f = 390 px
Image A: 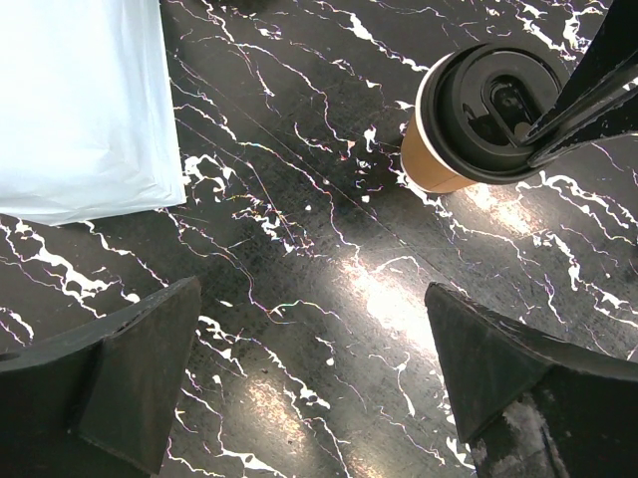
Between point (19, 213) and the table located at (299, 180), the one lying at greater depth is the table located at (299, 180).
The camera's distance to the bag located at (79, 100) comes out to 0.17 metres.
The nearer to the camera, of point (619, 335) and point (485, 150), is point (485, 150).
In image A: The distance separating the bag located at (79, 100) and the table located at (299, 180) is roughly 0.18 metres.
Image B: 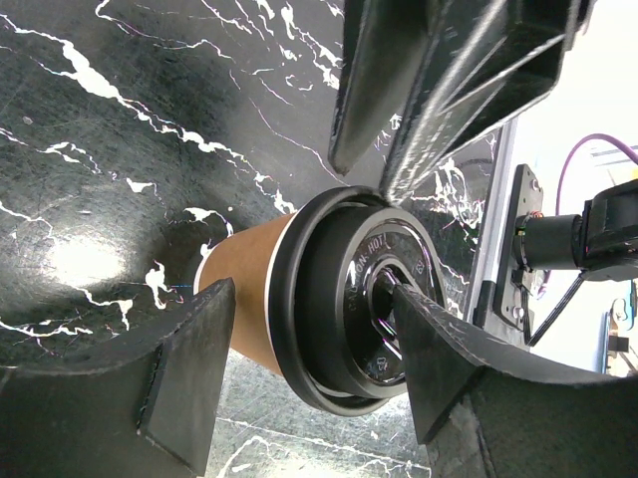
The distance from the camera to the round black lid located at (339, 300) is 0.12 metres.
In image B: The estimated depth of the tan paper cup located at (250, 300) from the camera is 0.14 metres.
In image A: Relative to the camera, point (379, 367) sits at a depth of 0.31 metres.
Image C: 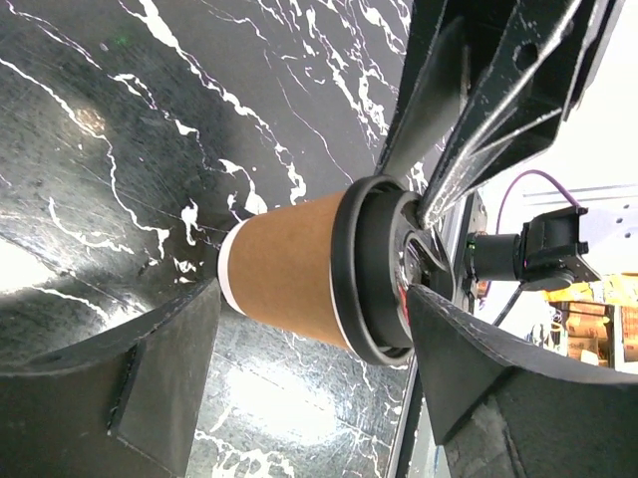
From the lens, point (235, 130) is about 0.23 metres away.
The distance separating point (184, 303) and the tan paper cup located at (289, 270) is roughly 0.06 metres.
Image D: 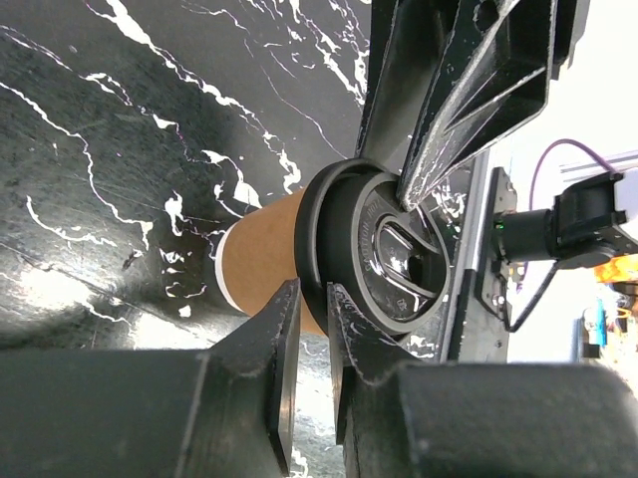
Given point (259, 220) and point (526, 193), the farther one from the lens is point (526, 193).
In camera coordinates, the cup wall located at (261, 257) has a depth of 0.18 metres.
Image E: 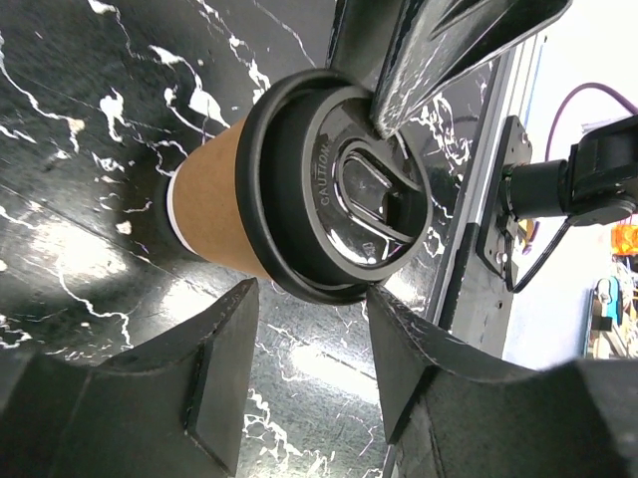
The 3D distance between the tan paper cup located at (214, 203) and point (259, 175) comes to 0.03 metres.
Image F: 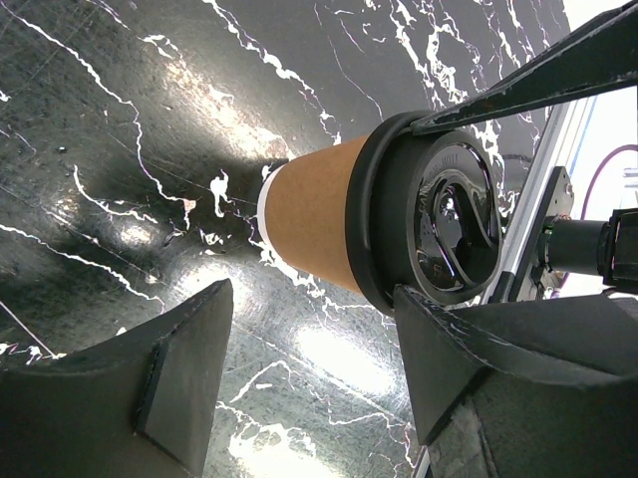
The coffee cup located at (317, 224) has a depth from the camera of 0.17 metres.
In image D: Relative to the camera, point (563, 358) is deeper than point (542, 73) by 0.51 metres.
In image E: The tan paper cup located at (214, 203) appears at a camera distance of 0.15 metres.
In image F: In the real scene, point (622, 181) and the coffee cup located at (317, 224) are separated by 0.77 metres, point to point.
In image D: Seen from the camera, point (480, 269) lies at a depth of 0.46 metres.
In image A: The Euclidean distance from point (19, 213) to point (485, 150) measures 0.30 metres.
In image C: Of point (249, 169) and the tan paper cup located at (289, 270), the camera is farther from point (249, 169).
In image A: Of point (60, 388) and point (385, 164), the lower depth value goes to point (60, 388).
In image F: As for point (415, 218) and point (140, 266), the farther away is point (140, 266).
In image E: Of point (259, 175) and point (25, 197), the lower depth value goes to point (259, 175).
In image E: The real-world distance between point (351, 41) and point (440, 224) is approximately 0.25 metres.
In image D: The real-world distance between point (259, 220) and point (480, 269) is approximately 0.34 metres.
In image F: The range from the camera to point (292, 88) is 0.22 metres.
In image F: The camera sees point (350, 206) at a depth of 0.15 metres.
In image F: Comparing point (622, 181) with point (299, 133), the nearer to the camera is point (299, 133).
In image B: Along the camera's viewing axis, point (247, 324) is 0.15 metres out.
